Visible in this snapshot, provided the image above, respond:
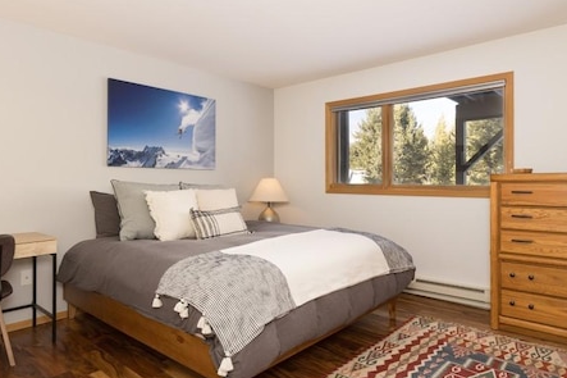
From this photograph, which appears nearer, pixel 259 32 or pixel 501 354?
pixel 501 354

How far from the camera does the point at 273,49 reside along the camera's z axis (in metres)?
3.49

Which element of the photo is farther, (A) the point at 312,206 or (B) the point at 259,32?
(A) the point at 312,206

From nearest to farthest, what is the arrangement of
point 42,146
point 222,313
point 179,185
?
1. point 222,313
2. point 42,146
3. point 179,185

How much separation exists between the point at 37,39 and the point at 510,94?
12.6 feet

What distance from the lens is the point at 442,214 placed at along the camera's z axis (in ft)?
12.0

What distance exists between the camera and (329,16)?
9.17 feet

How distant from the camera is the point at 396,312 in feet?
10.9

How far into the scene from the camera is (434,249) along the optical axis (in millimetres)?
3725

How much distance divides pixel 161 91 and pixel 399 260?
8.83 feet

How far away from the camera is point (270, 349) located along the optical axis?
1.92 meters

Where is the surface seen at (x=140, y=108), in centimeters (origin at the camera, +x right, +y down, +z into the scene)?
(-135, -76, 363)

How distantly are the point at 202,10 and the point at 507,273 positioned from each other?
9.50ft

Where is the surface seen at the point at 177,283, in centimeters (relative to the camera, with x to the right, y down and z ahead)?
(-56, 49, 205)

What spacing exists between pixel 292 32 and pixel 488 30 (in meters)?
1.56

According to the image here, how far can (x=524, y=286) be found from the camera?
2814mm

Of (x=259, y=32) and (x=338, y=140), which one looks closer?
(x=259, y=32)

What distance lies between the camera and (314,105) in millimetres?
4643

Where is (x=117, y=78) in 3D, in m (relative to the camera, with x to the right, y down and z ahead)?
(-1.50, -0.99, 3.48)

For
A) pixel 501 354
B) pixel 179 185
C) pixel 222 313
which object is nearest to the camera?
pixel 222 313

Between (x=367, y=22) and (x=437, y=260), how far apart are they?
224 cm

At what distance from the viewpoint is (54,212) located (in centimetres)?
313

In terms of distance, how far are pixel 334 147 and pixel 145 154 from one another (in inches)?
82.0
